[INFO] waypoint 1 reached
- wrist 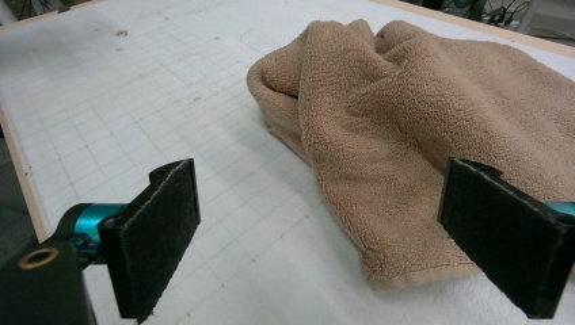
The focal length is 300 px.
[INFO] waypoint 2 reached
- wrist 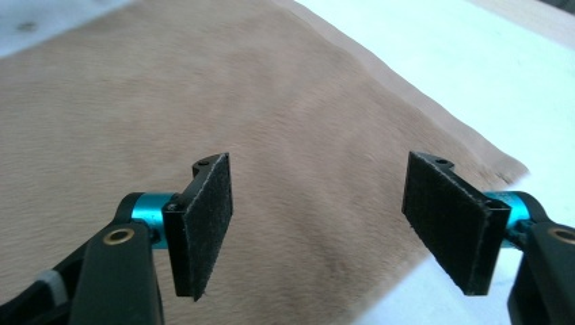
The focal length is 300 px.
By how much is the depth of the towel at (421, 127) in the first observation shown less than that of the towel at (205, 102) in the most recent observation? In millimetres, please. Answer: 45
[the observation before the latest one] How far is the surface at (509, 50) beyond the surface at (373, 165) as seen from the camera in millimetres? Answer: 47
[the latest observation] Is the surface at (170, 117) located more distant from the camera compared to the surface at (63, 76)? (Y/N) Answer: N
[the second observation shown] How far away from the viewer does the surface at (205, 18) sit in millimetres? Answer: 276
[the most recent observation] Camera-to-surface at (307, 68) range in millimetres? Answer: 227
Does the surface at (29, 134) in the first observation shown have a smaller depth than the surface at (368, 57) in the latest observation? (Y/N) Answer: N
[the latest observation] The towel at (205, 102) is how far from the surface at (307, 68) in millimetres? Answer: 81
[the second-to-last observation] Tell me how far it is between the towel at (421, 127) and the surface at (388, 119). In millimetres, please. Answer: 20
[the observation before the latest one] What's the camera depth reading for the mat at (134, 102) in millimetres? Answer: 315
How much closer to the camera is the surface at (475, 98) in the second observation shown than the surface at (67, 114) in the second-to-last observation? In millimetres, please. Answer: 101
